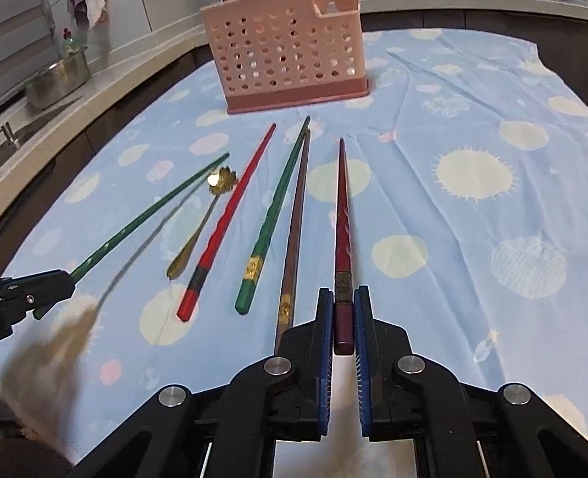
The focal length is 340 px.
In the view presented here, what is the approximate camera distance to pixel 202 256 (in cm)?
23.2

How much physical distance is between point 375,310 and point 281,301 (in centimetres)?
5.2

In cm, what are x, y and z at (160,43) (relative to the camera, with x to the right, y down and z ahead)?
(-45.6, -61.0, 90.7)

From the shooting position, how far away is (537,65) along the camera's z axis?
36.5 centimetres

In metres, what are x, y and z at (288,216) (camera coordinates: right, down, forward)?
(-0.004, -0.016, 0.245)

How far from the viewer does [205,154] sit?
347 millimetres

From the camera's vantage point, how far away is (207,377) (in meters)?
0.169

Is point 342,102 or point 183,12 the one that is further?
point 183,12

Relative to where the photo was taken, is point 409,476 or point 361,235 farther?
point 361,235

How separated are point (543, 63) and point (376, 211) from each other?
0.943 metres

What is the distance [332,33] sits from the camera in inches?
12.71

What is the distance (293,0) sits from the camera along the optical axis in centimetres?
29.8

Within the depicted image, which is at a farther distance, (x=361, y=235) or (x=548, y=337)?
(x=361, y=235)

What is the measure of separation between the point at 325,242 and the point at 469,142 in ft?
0.527

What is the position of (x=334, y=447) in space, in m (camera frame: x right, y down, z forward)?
(0.014, 0.092, 0.129)

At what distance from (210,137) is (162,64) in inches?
22.34

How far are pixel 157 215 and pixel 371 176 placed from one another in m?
0.187

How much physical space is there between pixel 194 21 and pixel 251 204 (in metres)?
1.189

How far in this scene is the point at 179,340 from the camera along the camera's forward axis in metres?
0.190

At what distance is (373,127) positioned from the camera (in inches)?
12.09

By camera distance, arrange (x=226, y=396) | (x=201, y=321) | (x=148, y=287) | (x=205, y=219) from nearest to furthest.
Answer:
(x=226, y=396) → (x=201, y=321) → (x=148, y=287) → (x=205, y=219)

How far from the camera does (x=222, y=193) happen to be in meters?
0.287

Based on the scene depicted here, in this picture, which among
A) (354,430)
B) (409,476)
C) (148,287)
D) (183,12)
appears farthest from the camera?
(183,12)
